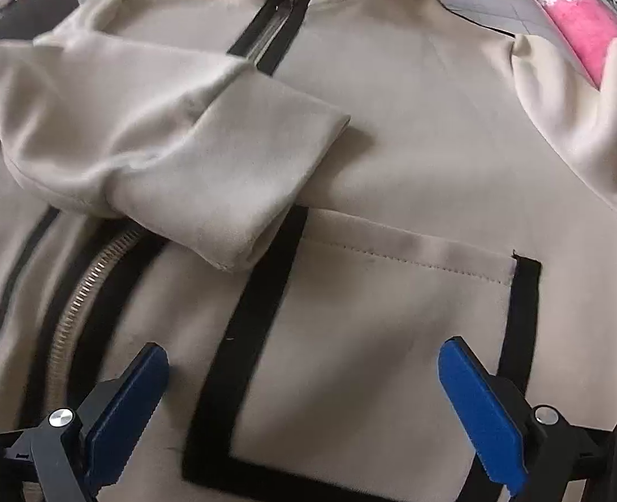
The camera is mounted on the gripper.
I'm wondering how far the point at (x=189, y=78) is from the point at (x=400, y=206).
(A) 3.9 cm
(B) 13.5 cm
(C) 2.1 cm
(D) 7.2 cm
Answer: B
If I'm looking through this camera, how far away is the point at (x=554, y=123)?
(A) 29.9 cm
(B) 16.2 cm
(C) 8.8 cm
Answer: B
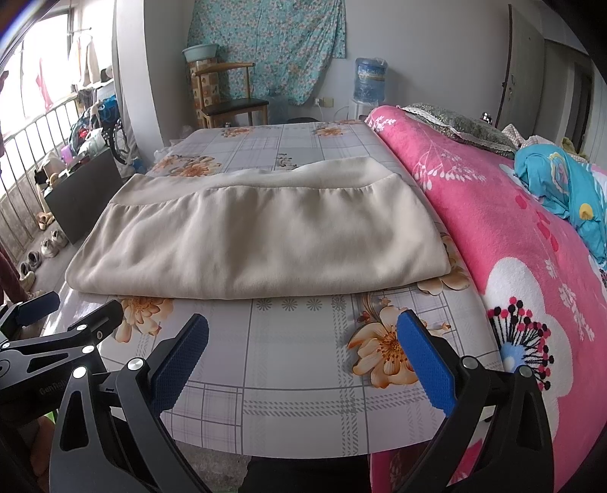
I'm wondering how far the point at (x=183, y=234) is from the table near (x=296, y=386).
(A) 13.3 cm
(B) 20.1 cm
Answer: B
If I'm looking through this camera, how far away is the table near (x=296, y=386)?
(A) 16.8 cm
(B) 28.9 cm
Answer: A
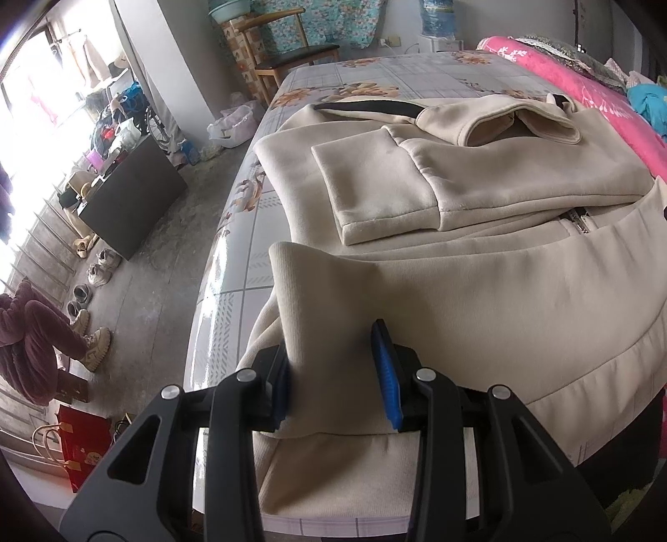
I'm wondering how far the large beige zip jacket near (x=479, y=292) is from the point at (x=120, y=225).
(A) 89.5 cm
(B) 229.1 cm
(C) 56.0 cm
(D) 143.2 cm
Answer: D
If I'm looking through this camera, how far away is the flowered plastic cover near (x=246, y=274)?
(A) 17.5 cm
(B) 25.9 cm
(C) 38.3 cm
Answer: A
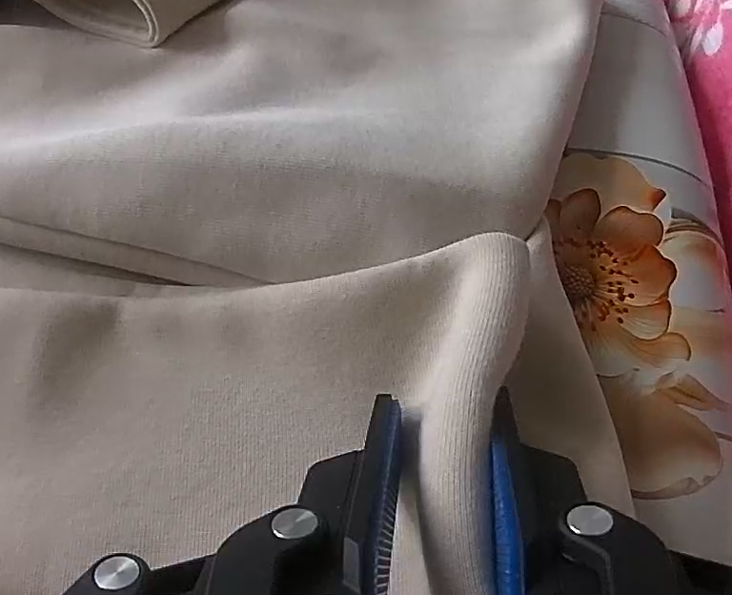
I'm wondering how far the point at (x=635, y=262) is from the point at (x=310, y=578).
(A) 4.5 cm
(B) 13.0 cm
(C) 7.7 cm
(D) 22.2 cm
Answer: B
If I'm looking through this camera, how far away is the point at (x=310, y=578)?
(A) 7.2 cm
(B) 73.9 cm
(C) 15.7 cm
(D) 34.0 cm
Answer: A
